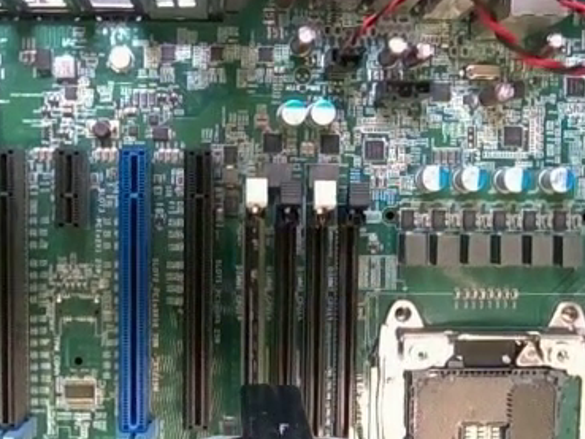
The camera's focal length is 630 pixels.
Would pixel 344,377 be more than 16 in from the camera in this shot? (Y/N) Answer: N
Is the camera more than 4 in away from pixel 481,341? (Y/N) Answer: Y
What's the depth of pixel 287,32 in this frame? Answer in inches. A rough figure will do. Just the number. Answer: 8
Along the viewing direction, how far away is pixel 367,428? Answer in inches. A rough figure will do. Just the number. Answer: 8
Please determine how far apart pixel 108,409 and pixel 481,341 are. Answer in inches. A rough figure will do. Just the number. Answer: 5
